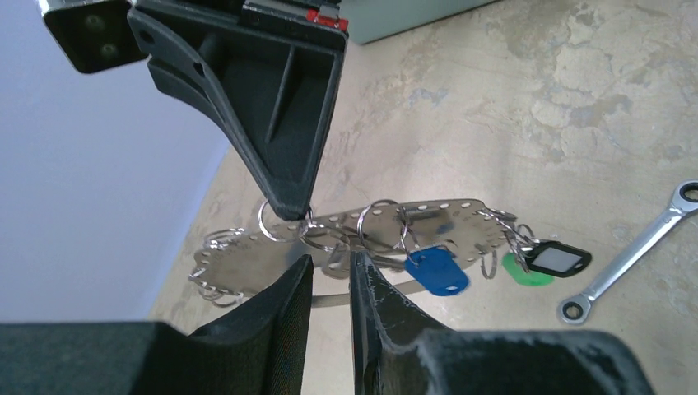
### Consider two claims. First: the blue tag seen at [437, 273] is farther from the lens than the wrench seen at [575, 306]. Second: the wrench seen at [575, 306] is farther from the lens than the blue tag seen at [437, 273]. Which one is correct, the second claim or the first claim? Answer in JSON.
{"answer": "the second claim"}

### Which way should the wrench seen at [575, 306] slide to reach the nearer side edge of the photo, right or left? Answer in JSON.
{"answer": "right"}

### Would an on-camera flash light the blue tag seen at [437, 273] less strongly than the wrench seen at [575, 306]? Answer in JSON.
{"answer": "no"}

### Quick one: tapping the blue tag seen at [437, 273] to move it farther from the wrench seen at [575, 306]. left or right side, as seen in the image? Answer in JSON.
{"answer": "right"}

